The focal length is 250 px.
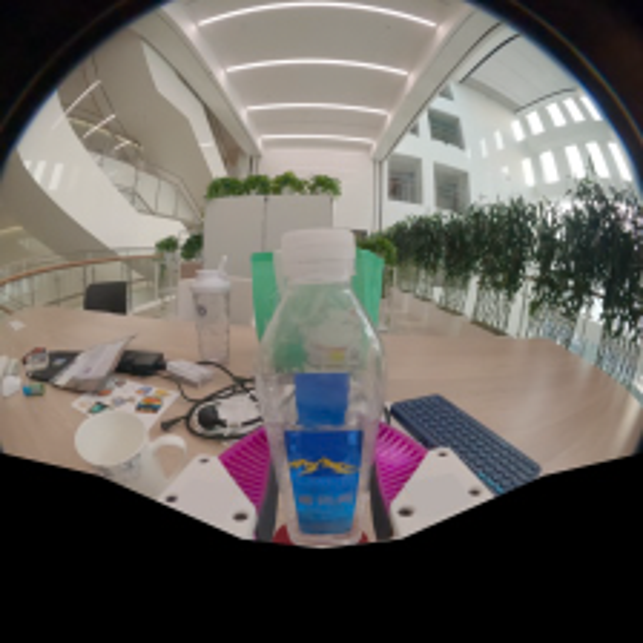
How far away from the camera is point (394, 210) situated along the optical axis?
6.577 metres

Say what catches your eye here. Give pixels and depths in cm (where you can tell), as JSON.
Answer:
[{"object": "dark keyboard", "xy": [469, 440], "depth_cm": 29.1}, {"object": "clear plastic water bottle", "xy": [322, 374]}, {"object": "green chair", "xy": [265, 288], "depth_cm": 51.1}, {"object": "white cup", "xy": [124, 440]}, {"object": "wooden table", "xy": [432, 360], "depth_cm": 64.5}]

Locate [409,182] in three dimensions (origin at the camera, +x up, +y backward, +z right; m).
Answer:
(3.909, -6.038, 2.437)

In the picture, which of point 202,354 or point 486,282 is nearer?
point 202,354

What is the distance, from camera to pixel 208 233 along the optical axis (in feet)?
8.703

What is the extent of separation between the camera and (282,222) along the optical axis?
2.677 metres

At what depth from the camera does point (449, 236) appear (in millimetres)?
3123

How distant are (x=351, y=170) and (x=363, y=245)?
5448 mm

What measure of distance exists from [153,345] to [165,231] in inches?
196.81

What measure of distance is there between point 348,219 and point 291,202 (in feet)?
16.229

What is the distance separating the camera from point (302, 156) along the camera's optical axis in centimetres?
672.8

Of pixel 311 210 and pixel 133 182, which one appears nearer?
pixel 311 210

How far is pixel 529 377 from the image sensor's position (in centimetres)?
50.3

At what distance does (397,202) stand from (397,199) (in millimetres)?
101

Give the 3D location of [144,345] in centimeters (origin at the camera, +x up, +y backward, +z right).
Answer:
(-7.5, -58.8, -51.5)

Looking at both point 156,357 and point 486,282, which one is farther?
point 486,282

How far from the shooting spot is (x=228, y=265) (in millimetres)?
2752

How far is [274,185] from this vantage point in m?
2.663
